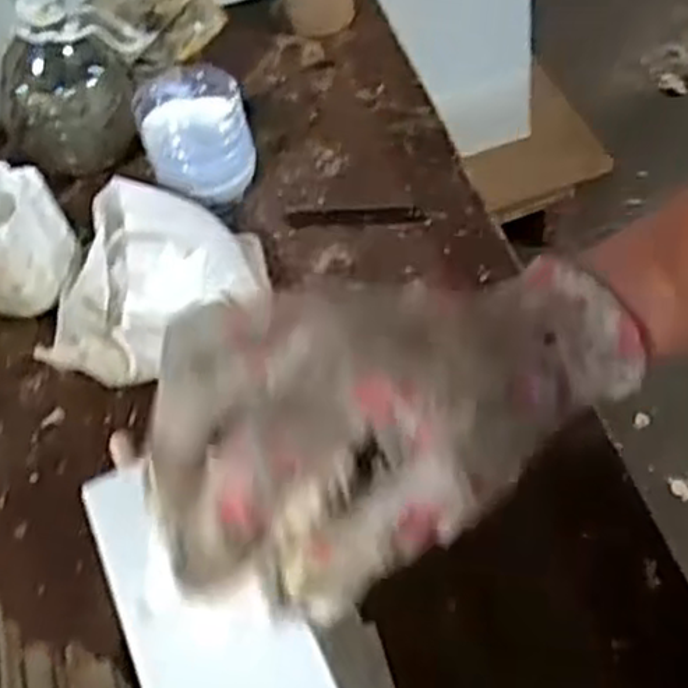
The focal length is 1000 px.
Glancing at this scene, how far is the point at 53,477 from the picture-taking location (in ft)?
1.953

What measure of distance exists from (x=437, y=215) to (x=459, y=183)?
0.105ft

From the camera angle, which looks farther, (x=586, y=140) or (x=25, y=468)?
(x=586, y=140)

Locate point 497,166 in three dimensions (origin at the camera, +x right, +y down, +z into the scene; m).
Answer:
(0.241, -0.277, 1.568)

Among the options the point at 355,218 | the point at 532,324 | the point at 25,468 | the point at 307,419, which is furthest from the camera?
the point at 355,218

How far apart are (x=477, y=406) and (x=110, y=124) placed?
1.755 feet

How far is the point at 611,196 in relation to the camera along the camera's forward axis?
165.8 centimetres

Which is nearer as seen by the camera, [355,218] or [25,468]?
[25,468]

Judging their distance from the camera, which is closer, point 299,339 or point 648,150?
point 299,339

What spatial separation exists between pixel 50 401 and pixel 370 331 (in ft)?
1.288

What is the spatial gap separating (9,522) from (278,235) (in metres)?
0.257

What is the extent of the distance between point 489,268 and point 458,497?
0.392 meters

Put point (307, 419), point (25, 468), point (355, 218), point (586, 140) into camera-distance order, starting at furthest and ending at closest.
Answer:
point (586, 140) > point (355, 218) > point (25, 468) > point (307, 419)

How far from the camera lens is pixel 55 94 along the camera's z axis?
0.704m

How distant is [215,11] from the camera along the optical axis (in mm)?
769

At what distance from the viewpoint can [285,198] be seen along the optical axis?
0.716 meters

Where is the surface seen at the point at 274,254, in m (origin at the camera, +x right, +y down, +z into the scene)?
(-0.047, -0.060, 0.686)

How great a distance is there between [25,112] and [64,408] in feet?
0.722

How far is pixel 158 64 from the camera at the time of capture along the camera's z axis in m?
0.741

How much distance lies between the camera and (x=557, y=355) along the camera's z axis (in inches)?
11.74

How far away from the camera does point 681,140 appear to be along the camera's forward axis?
1.703 m

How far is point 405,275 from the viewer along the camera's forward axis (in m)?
0.658

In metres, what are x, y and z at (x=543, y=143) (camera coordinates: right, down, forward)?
(0.319, -0.321, 1.597)
